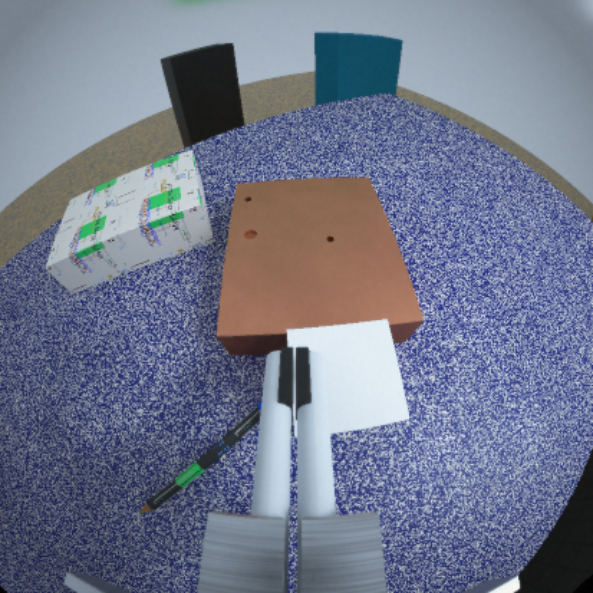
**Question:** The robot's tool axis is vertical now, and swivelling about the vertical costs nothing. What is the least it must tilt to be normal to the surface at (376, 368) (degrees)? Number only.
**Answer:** 0

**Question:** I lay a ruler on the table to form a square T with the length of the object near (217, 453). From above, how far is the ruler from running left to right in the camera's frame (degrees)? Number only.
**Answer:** 45

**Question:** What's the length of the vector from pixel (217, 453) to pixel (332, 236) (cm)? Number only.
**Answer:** 18

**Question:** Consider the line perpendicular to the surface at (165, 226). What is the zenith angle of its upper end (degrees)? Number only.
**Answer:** 89

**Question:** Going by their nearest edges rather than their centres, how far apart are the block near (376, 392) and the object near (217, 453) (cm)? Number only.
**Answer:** 1

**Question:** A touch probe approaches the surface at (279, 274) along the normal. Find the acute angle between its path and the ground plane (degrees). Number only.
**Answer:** 90

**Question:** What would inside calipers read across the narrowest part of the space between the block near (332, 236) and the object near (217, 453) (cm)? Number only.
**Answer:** 3

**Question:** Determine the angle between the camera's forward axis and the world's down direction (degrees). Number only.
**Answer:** 31

